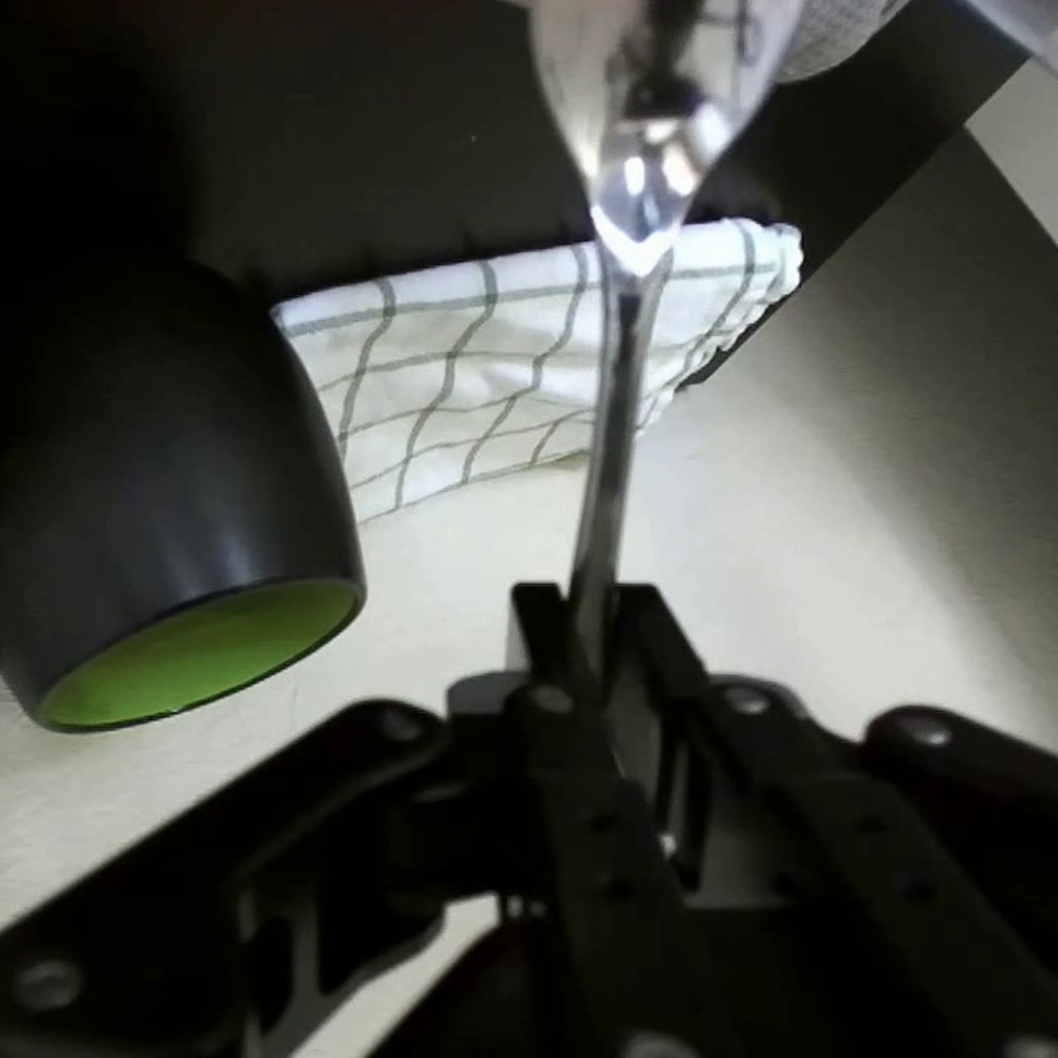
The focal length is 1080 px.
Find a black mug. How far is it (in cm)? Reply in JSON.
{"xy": [131, 484], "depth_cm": 23.5}
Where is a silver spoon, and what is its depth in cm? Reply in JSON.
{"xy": [654, 68], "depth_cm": 13.0}
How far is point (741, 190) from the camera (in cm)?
40.0
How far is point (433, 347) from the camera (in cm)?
38.2
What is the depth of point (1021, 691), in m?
0.570
